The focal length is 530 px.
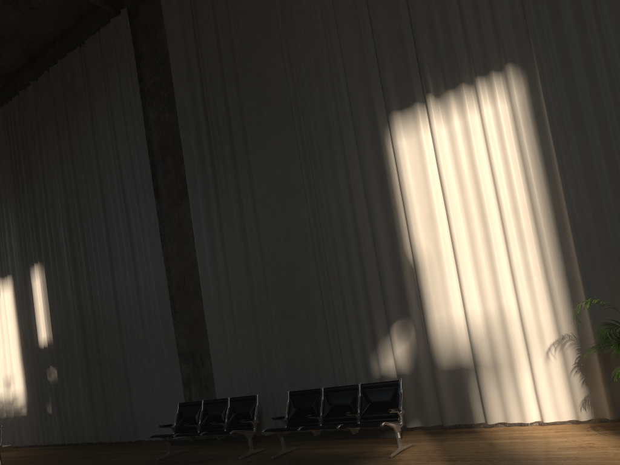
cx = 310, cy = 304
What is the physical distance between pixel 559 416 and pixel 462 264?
217cm

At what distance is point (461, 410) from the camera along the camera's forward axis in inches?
276

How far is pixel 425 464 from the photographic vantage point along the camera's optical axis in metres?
5.63

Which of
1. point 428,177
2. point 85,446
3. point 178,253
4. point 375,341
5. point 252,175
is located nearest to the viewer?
point 428,177

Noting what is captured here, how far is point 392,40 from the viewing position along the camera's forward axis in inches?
292

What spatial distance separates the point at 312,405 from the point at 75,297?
7.06 meters

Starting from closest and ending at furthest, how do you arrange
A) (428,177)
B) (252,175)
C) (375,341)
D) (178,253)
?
(428,177), (375,341), (252,175), (178,253)

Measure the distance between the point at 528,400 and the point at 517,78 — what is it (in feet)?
12.9

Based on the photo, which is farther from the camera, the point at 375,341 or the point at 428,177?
the point at 375,341

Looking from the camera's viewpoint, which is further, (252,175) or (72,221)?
(72,221)

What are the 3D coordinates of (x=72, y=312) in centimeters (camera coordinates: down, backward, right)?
(19, -1202, -535)

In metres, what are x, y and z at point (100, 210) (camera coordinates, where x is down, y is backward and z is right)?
(-2.01, -11.38, -4.49)

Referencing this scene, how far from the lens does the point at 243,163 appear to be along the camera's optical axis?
9.07 meters

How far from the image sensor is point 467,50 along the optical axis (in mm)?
6871

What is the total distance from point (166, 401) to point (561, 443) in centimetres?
724

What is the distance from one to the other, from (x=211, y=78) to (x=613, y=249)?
23.2 ft

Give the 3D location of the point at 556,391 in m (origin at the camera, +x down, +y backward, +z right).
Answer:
(1.03, -6.32, 2.92)

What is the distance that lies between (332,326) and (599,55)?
15.7ft

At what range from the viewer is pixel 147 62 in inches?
417

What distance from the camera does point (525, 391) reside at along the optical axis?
6.52 metres

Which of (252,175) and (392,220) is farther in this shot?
(252,175)

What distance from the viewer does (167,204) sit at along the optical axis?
1037cm

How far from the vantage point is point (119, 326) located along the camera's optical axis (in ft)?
36.1
